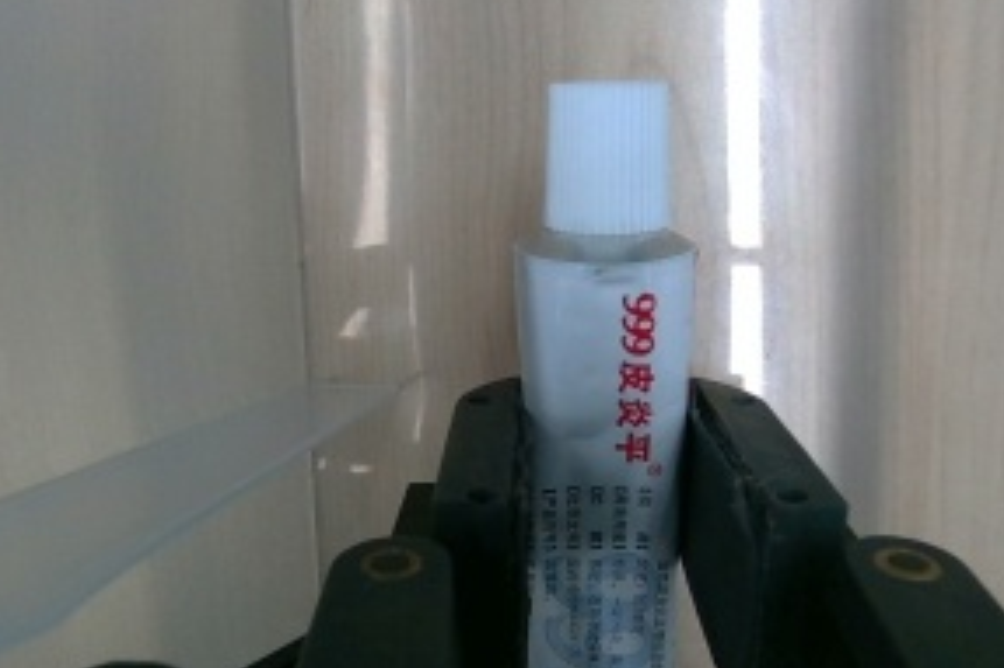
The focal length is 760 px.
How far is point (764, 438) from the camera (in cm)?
8.5
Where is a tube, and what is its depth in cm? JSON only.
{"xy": [596, 449], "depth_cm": 8.8}
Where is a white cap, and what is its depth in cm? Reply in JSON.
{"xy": [606, 155], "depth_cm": 8.2}
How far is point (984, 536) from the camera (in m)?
0.129
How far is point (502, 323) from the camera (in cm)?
12.6
